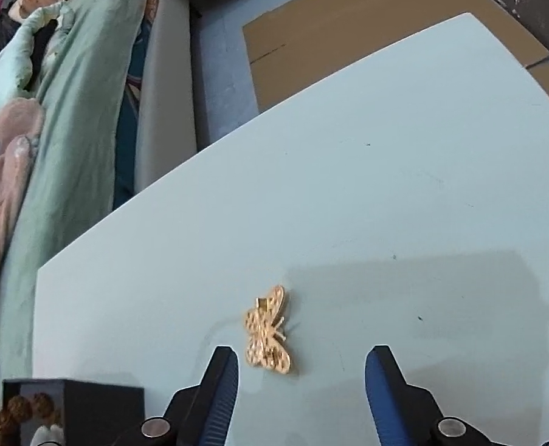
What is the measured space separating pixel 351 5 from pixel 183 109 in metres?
0.56

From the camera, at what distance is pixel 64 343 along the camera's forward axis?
0.27 metres

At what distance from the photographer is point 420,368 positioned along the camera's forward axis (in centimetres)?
13.3

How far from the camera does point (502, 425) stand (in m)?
0.10

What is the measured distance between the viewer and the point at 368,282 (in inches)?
6.26

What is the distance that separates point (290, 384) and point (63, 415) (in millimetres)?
120

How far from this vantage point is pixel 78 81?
0.57m

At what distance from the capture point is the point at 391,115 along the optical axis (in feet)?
0.60

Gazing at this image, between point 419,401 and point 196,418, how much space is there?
56mm

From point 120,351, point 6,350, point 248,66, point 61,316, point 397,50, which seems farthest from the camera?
point 248,66

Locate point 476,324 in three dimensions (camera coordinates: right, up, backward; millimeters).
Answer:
(79, -38, -127)

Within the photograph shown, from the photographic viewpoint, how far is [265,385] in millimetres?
166

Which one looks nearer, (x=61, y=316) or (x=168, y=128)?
(x=61, y=316)

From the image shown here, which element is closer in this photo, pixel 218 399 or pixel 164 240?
pixel 218 399

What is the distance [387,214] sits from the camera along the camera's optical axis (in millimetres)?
166

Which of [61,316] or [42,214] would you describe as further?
[42,214]

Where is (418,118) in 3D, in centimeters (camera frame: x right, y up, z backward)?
(7.2, 5.4, -17.5)

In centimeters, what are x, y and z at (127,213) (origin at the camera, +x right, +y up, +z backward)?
(-11.6, 0.9, -28.0)

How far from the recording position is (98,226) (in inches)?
11.74

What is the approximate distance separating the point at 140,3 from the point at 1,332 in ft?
3.00

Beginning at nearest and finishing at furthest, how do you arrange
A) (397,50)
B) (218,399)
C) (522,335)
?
(218,399) → (522,335) → (397,50)

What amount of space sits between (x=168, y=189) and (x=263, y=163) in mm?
82

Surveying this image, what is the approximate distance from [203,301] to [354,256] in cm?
9.0
